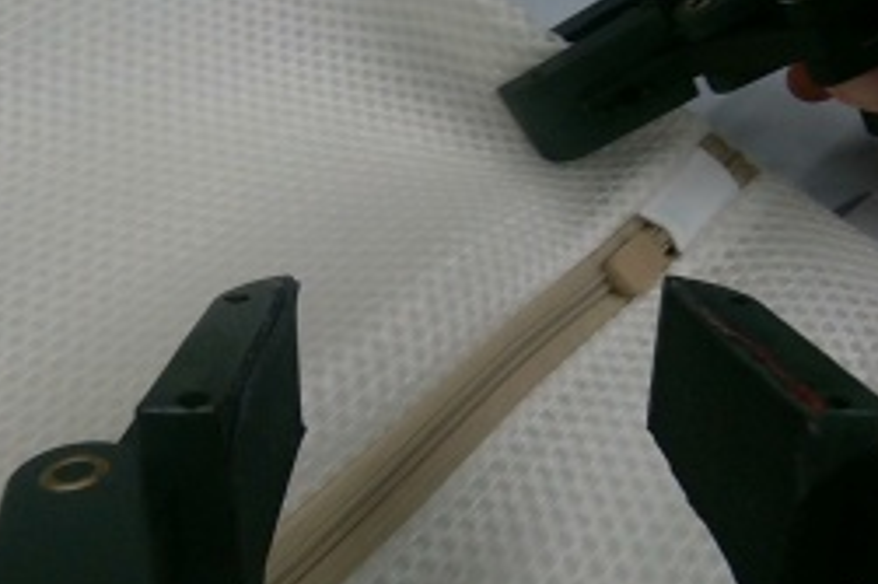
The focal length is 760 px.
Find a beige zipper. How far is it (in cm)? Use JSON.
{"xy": [358, 512], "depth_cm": 14.3}
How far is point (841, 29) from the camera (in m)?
0.144
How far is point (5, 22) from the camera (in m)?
0.183
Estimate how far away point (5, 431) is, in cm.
14.4
